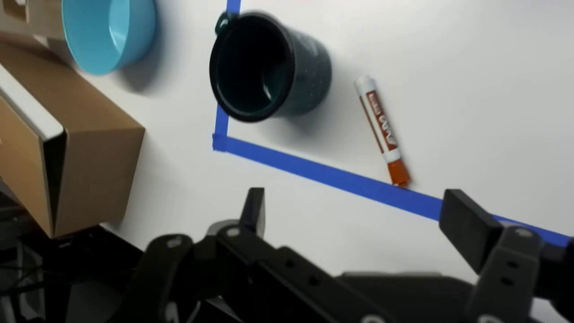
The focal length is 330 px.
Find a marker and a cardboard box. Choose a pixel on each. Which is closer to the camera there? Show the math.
Marker: at (365, 86), depth ≈ 34.7 cm
Cardboard box: at (66, 174), depth ≈ 49.5 cm
Depths: 34.7 < 49.5
Closer: marker
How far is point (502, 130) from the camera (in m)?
0.298
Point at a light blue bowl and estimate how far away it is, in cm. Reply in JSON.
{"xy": [108, 25], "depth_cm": 55.9}
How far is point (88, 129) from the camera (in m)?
0.487
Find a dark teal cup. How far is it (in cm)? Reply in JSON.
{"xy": [270, 62], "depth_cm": 39.4}
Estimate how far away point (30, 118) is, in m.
0.467
